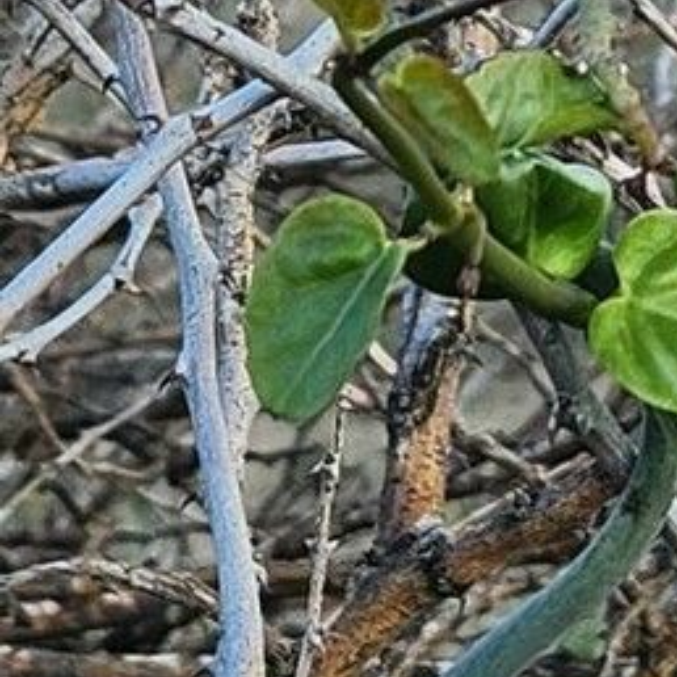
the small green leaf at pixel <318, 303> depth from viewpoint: 84.1 cm
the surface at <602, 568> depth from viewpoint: 90.0 cm
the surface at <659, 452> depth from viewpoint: 89.9 cm
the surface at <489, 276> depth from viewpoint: 87.2 cm
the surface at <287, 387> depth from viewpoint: 83.7 cm
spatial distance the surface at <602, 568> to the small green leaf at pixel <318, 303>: 10.0 cm
